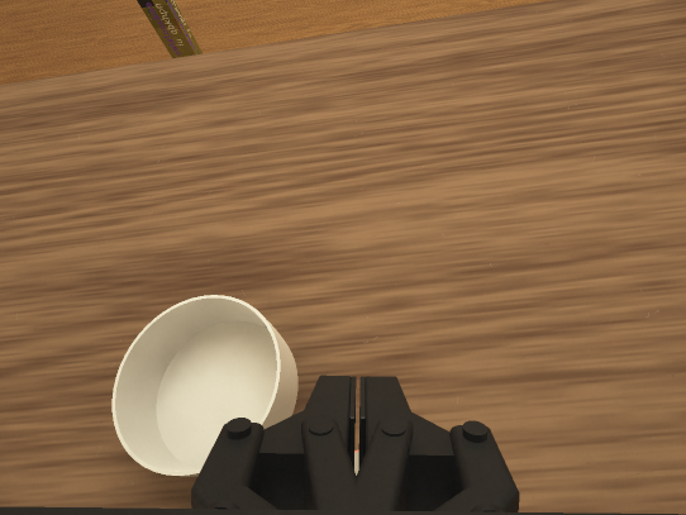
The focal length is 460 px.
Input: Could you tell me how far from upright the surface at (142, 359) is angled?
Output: Roughly 1 degree
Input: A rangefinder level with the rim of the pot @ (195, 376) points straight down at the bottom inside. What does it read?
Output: Roughly 1.9 inches
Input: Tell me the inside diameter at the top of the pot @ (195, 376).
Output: Roughly 4.4 inches
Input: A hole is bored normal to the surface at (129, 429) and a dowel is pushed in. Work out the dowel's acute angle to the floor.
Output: Roughly 0 degrees
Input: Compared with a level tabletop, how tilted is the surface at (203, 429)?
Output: Roughly 0 degrees
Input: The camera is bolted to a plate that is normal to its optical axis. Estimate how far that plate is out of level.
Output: Roughly 28 degrees
